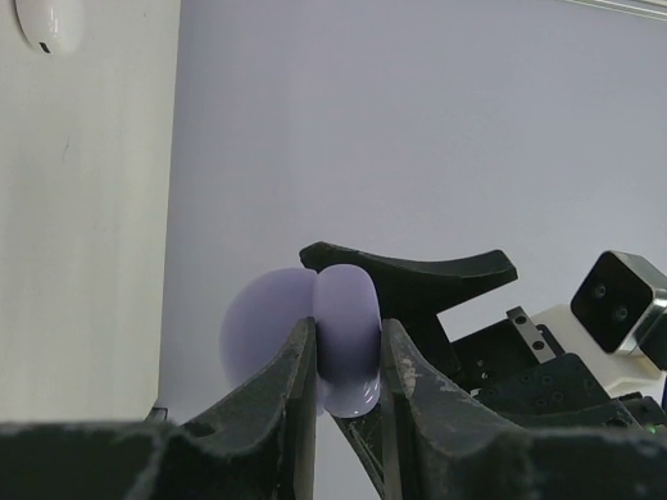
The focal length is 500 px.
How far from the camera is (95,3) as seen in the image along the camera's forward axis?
0.358 m

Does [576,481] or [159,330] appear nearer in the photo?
[576,481]

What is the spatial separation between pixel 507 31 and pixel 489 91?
98 mm

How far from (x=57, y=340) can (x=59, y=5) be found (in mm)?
201

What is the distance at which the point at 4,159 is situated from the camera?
25.0cm

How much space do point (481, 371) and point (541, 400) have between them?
0.147 feet

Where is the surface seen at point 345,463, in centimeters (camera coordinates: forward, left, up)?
(81.0, -2.0, -35.0)

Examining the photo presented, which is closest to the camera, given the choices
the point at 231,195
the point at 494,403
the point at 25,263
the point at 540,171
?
the point at 494,403

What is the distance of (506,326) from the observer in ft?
0.884

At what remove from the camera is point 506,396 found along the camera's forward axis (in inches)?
8.84

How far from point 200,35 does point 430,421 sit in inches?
30.10

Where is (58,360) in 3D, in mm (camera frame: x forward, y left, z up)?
(337, 183, -74)

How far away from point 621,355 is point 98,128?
1.238 feet

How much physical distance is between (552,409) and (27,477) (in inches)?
8.73

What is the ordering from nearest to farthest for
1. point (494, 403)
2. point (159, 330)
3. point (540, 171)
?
point (494, 403), point (159, 330), point (540, 171)

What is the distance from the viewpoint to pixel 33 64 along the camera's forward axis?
0.272 meters

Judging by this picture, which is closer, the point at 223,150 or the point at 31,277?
the point at 31,277

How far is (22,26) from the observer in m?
0.254

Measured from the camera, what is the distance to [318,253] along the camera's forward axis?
0.243 metres

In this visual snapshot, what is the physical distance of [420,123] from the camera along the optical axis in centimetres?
78.4

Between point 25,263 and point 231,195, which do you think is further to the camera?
point 231,195

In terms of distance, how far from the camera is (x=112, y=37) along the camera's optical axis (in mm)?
399

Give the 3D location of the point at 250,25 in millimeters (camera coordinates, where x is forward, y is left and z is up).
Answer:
(739, 120, 327)
